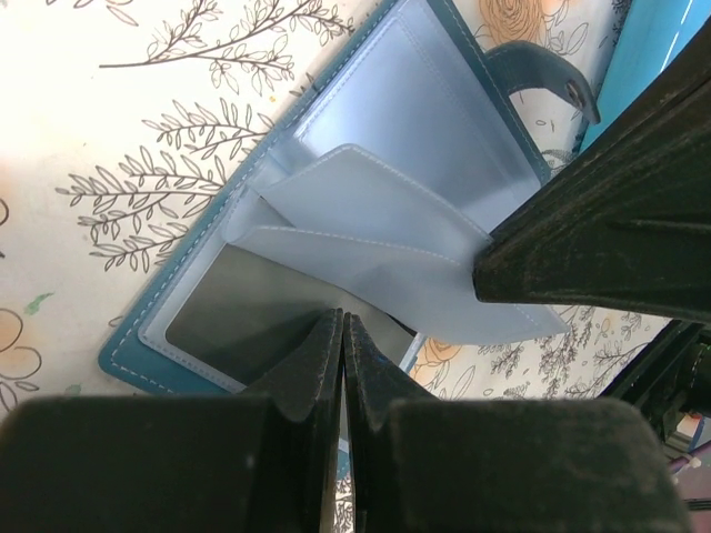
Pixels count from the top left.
Prompt: What's the z-distance of the surface at (39,366) from the camera (centimetres)? Return JSON.
Response: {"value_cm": 11.2}

Prompt: Find the depth of the surface at (321,313). Measure in centimetres. Return JSON.
Response: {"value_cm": 15.3}

Prompt: Looking at this photo, what's the depth of the surface at (648,147) (centimetres)? Return JSON.
Response: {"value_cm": 9.2}

Prompt: How much deeper does the surface at (450,393) sit in the image than the surface at (487,167) (centimetres)? Return JSON.
Response: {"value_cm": 3.6}

Prompt: Less than 7.2 cm from the camera: is that where the surface at (172,163) is? Return JSON.
Response: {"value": false}

